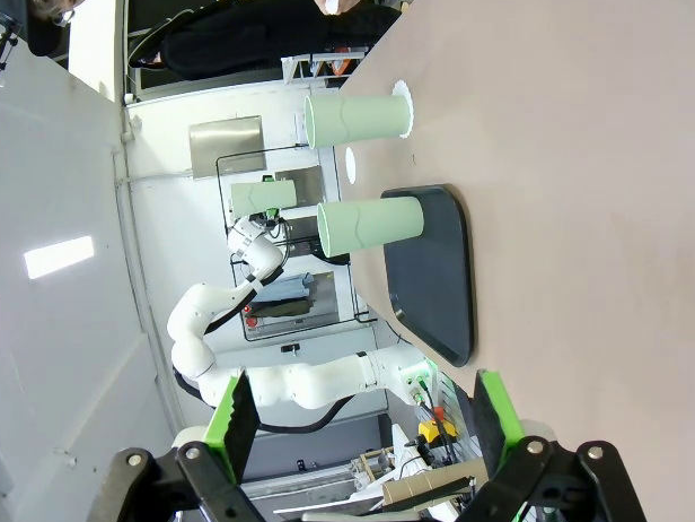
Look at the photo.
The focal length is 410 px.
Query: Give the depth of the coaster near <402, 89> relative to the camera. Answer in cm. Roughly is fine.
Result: Maybe 63 cm.
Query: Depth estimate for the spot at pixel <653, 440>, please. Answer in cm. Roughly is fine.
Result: That's 24 cm.
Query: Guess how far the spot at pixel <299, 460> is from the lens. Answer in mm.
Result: Around 4971 mm.
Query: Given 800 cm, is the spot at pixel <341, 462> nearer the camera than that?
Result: yes
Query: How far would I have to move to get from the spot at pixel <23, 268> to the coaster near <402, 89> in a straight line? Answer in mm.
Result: Estimated: 2450 mm.
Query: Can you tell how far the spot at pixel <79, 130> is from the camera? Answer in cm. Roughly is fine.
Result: Somewhere near 280 cm.
